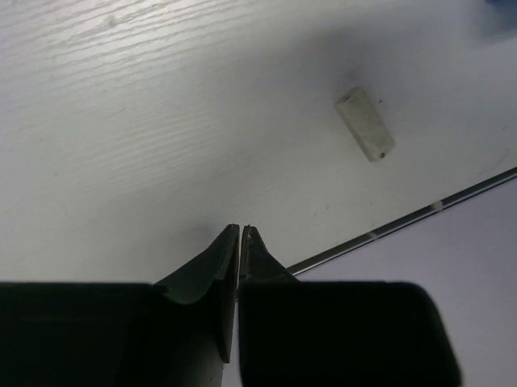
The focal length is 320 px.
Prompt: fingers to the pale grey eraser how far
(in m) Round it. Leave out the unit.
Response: 0.13

